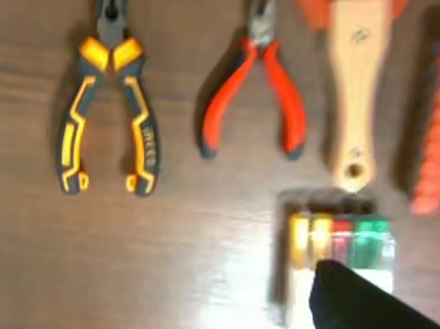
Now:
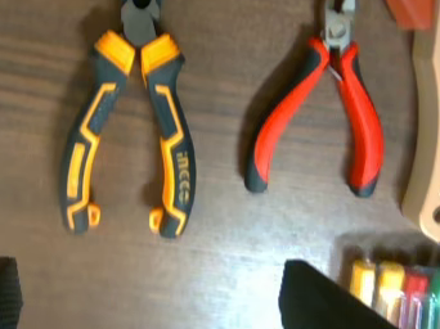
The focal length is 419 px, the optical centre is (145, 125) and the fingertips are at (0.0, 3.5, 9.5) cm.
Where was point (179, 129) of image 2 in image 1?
[144, 109]
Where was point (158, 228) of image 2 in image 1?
[134, 188]
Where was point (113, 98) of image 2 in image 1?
[94, 89]
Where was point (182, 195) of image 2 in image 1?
[149, 161]
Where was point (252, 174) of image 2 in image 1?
[205, 145]
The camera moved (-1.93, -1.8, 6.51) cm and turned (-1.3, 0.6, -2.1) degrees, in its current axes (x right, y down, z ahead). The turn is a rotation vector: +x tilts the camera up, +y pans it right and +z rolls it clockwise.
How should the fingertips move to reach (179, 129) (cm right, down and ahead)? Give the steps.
Same point in image 1: (144, 109)
Lens distortion: small
With the camera's turn undone = (144, 109) rotated by (1.3, -0.6, 2.1) degrees = (140, 99)
Disparity in x = 140 - 179 = -39 px
Pixels from centre = 140 - 145 = -5 px
Depth = (focal length * move right - pixels from centre * move ahead) / disparity = (419 * (-1.93) - (-5) * 6.51) / (-39) = (-808.67 - (-32.55)) / (-39) = -776.12 / (-39) = 19.9 cm
Right of the camera = (x - centre x) * depth / focal length = (179 - 145) * 19.9 / 419 = 1.6 cm
Down from the camera = (y - centre y) * depth / focal length = (129 - 125) * 19.9 / 419 = 0.2 cm
Offset = (right, down, depth) - fingertips = (1.6, 0.2, 19.9) - (0.0, 3.5, 9.5) = (1.6, -3.3, 10.4) cm
Is that point where the fingertips would close? no
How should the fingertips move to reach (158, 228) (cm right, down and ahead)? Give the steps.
Same point in image 1: (134, 188)
Lens distortion: small
With the camera's turn undone = (134, 188) rotated by (1.3, -0.6, 2.1) degrees = (128, 178)
Disparity in y = 178 - 228 = -50 px
Pixels from centre = 178 - 125 = 53 px
Depth = (focal length * move down - pixels from centre * move ahead) / disparity = (419 * (-1.8) - 53 * 6.51) / (-50) = (-754.2 - 345.03) / (-50) = -1099.23 / (-50) = 22.0 cm
Right of the camera = (x - centre x) * depth / focal length = (158 - 145) * 22.0 / 419 = 0.7 cm
Down from the camera = (y - centre y) * depth / focal length = (228 - 125) * 22.0 / 419 = 5.4 cm
Offset = (right, down, depth) - fingertips = (0.7, 5.4, 22.0) - (0.0, 3.5, 9.5) = (0.7, 1.9, 12.5) cm
Is that point where the fingertips would close? no
